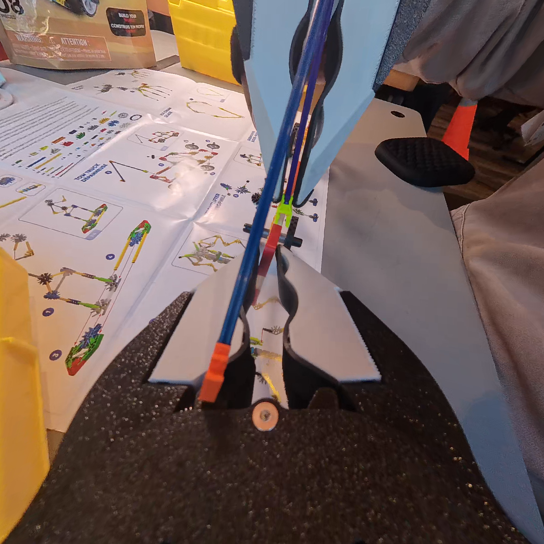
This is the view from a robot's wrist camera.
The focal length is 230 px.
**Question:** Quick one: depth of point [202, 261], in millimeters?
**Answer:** About 216 millimeters.

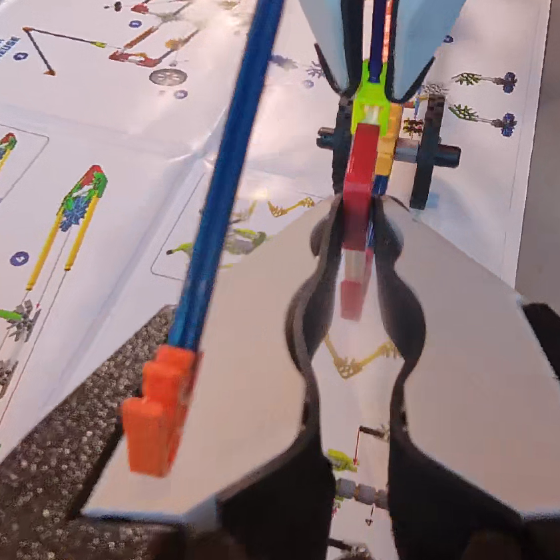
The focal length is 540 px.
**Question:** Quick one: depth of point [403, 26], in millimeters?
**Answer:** About 113 millimeters.

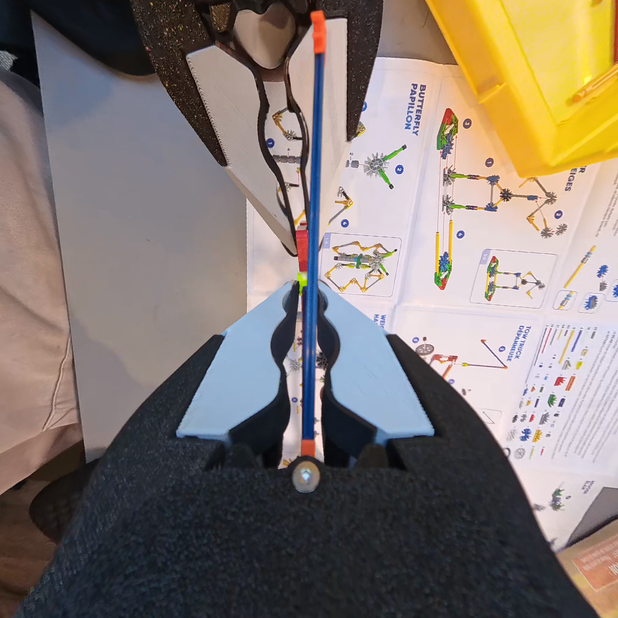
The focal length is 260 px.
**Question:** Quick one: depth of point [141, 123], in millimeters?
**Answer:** About 206 millimeters.

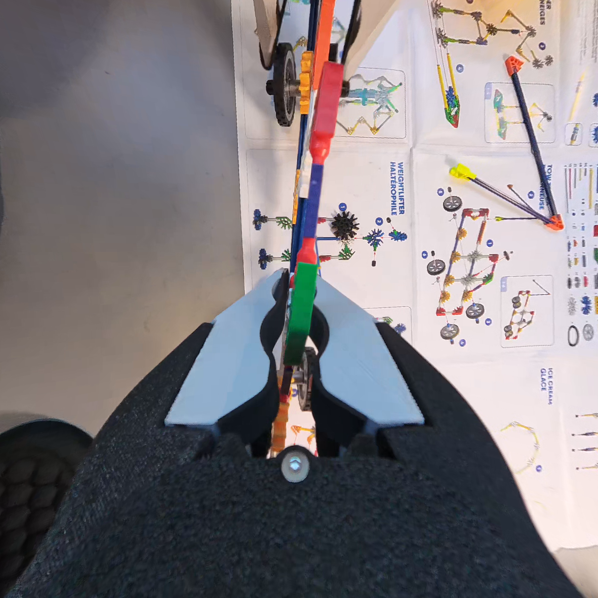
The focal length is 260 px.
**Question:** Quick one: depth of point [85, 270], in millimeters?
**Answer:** About 190 millimeters.

